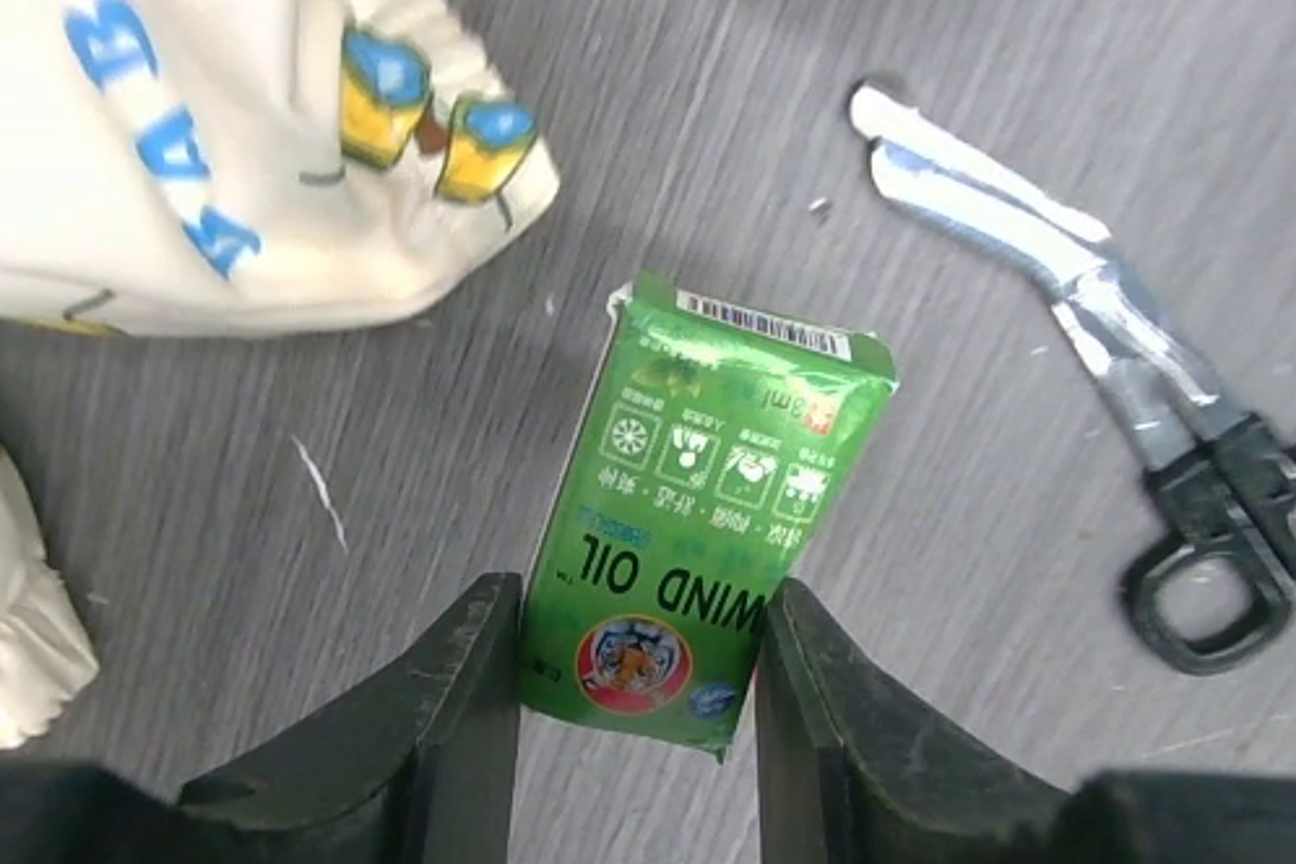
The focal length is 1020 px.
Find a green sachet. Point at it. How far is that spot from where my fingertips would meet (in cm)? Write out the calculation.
Where the fingertips would meet: pixel (628, 597), depth: about 14.9 cm
Green sachet: pixel (727, 425), depth: about 12.2 cm
Ahead = object depth - fingertip depth = 12.2 - 14.9 = -2.7 cm
Right of the fingertips: about 1.2 cm
Down from the fingertips: about -2.4 cm
Total distance = sqrt(ahead^2 + right^2 + down^2) = sqrt((-2.7)^2 + 1.2^2 + (-2.4)^2) = 3.8 cm
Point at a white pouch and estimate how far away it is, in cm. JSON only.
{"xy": [136, 92], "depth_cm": 14.7}
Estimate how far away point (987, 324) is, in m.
0.20
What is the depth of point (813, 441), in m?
0.12
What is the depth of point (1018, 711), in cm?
22.5
